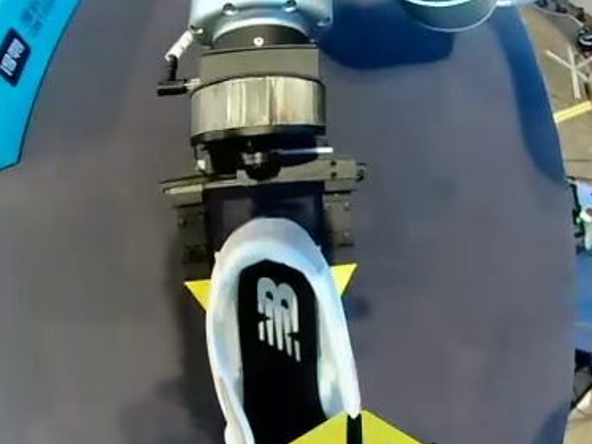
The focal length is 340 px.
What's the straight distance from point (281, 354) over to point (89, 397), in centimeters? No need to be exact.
20 cm
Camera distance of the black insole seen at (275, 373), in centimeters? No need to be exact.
22 cm
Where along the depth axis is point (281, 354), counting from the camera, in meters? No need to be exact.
0.23 m
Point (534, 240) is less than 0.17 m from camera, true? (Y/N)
N
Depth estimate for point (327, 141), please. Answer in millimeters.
297 mm
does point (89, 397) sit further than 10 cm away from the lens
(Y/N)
Y
